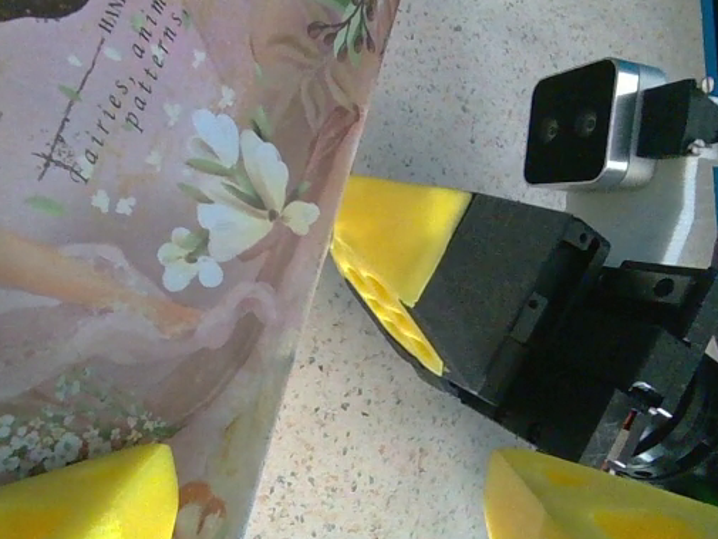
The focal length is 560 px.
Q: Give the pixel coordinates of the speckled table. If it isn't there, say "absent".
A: (506, 17)
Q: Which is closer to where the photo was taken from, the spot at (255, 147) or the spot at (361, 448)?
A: The spot at (255, 147).
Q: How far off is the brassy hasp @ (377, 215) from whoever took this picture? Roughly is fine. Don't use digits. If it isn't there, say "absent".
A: absent
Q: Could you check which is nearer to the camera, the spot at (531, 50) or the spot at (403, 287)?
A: The spot at (403, 287).
